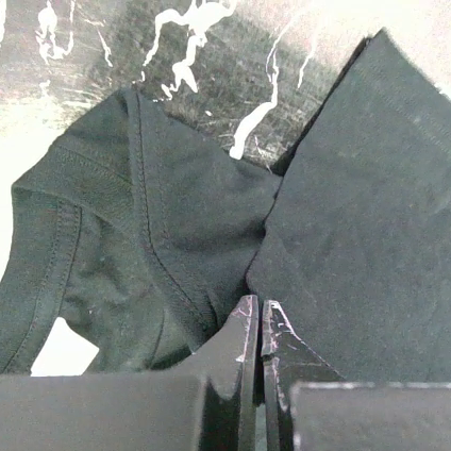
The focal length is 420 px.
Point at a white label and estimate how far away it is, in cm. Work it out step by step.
Pixel: (66, 355)
Opposite edges: (44, 345), (87, 367)
Apparent size = √((87 - 44)² + (367 - 345)²) = 48 px
Physical size ≈ 2.3 cm
Distance from the camera = focal length · physical size / apparent size = 420 · 2.3 / 48 = 20.1 cm
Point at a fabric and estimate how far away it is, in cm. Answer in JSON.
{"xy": [404, 241], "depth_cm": 23.3}
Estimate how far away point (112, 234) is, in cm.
19.4
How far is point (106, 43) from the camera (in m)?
0.175
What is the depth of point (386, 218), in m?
0.227
